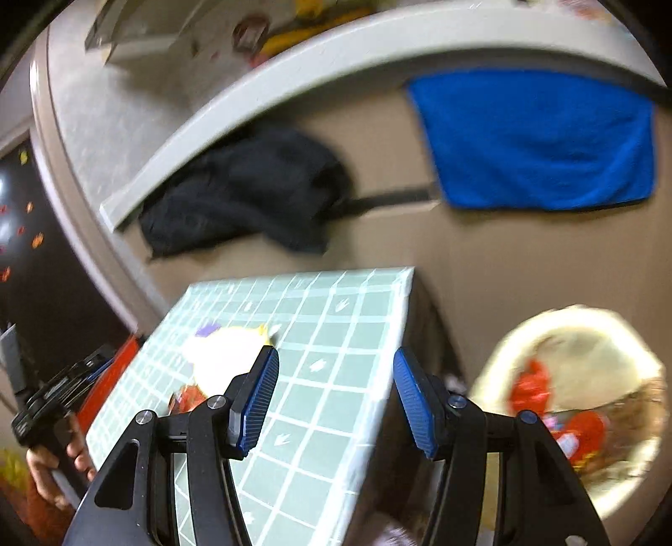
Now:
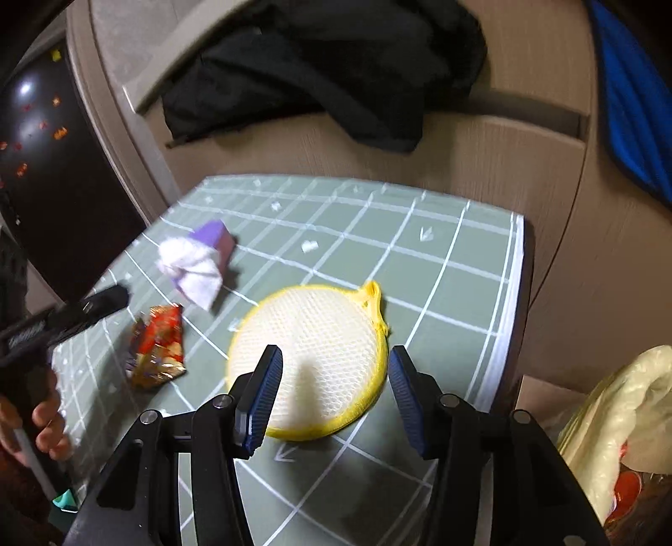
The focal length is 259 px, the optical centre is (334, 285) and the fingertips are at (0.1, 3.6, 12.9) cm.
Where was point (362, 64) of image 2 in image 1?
[278, 204]
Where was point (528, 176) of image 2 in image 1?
[405, 241]
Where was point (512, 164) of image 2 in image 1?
[392, 237]
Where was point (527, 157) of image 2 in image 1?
[400, 229]
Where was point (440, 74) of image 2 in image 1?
[325, 199]
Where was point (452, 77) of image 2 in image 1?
[332, 200]
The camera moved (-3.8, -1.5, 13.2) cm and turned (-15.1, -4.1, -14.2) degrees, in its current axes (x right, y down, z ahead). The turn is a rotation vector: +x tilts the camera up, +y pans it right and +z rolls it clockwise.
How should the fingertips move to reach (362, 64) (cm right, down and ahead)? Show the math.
Match in image 1: (278, 204)
Lens distortion: too large to triangulate
Depth ~ 16.2 cm
Right of the camera ~ 2.4 cm
Down from the camera ~ -19.0 cm
Offset = (right, down, depth) - fingertips = (2.4, -19.0, 16.2) - (0.1, 3.6, 12.9) = (2.3, -22.6, 3.3) cm
Between the fingers? no
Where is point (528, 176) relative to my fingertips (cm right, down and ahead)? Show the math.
Match in image 1: (405, 241)
Lens distortion: too large to triangulate
Depth ~ 17.4 cm
Right of the camera ~ 18.1 cm
Down from the camera ~ -10.1 cm
Offset = (right, down, depth) - fingertips = (18.1, -10.1, 17.4) - (0.1, 3.6, 12.9) = (18.0, -13.7, 4.5) cm
Between the fingers? no
